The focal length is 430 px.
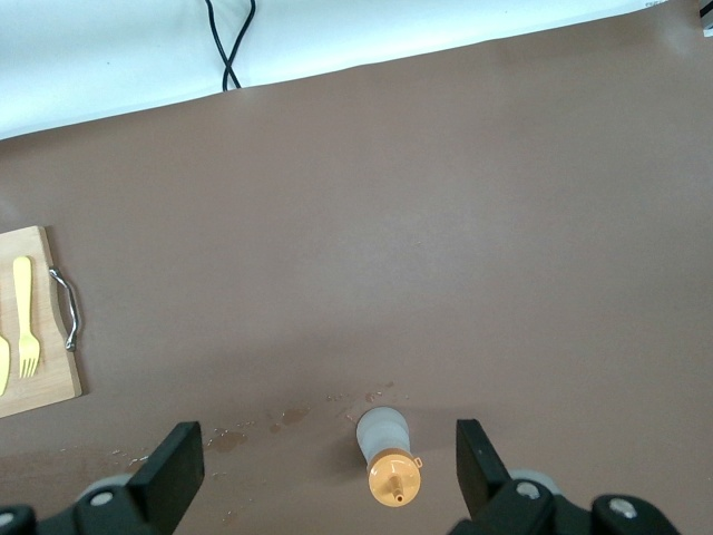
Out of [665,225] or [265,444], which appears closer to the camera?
[265,444]

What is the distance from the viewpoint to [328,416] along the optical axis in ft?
1.944

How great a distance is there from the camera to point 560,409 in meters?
0.603

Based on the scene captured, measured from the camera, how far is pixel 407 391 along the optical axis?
598 millimetres

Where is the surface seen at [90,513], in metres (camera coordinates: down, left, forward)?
(0.056, 0.061, 0.097)

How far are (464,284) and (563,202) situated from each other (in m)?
0.190

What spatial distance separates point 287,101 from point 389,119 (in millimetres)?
149

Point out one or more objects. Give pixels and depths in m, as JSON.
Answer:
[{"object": "bottle", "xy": [388, 455], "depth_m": 0.419}]

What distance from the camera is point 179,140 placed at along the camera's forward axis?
0.612 m

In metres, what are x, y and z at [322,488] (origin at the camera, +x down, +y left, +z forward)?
(0.300, 0.050, 0.586)

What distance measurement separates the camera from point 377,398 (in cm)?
59.6

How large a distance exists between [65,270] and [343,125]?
1.442ft

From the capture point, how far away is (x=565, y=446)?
600mm

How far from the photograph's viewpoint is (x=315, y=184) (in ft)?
2.014

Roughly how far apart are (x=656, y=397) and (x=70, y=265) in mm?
846

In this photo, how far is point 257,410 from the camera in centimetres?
59.0
